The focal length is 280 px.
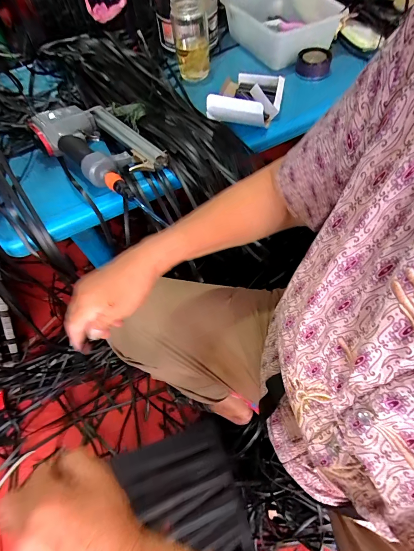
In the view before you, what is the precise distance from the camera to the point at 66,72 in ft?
2.431

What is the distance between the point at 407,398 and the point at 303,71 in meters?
0.775

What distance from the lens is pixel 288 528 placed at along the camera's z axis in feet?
1.996

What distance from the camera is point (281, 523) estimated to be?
61.6 centimetres

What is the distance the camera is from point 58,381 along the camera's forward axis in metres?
0.846

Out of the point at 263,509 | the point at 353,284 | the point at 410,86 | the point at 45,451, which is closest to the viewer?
the point at 410,86

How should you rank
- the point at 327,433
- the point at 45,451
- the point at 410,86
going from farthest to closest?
the point at 45,451
the point at 327,433
the point at 410,86

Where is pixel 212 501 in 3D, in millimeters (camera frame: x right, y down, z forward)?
(7, 256, 300)

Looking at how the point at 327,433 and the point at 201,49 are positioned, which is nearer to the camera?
the point at 327,433

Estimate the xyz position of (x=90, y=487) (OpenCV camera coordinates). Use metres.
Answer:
(-0.102, 0.187, 0.239)

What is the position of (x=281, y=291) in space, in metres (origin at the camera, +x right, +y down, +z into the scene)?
(0.141, 0.033, 0.527)

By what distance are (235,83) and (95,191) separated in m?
0.419

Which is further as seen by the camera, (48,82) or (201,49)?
(48,82)

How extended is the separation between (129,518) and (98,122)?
25.95 inches

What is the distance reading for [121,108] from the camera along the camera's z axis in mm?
640

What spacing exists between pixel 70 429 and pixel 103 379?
151mm

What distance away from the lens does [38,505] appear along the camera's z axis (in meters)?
0.223

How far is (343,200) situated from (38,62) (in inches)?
36.33

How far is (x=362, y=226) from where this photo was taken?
0.661 feet

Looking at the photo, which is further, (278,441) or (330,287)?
(278,441)

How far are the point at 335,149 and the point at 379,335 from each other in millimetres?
170

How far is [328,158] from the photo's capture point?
0.269 meters

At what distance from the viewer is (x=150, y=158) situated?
538mm
